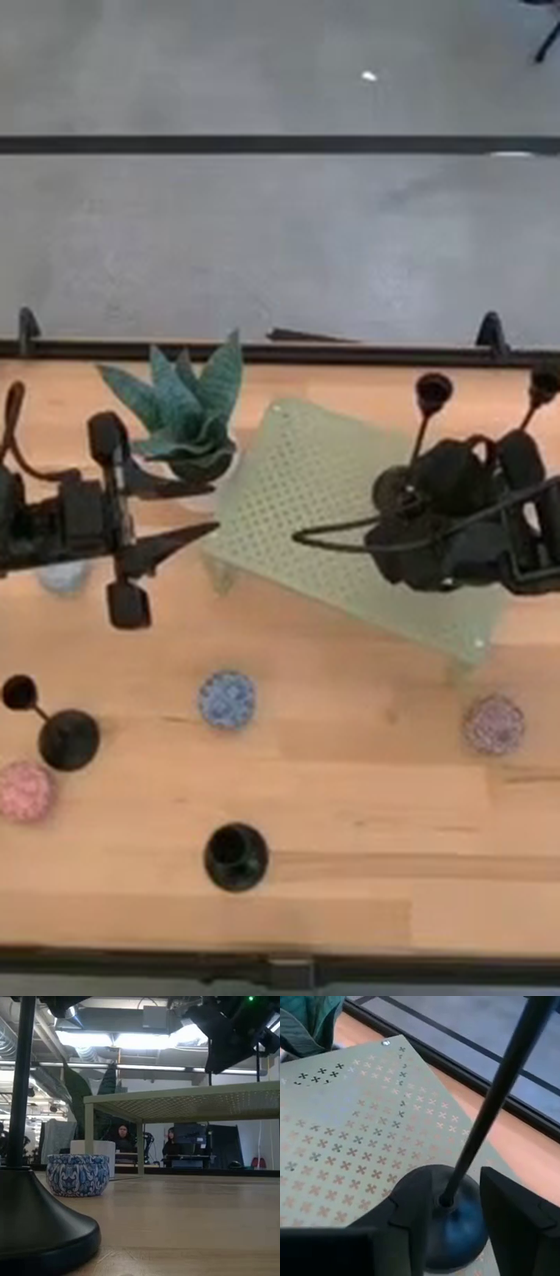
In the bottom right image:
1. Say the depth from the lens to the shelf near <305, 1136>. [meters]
0.19 meters
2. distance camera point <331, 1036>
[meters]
0.27 meters
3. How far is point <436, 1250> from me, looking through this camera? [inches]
5 inches
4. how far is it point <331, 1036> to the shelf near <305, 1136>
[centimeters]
14 centimeters
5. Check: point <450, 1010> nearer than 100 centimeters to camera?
no
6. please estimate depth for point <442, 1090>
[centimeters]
23 centimeters
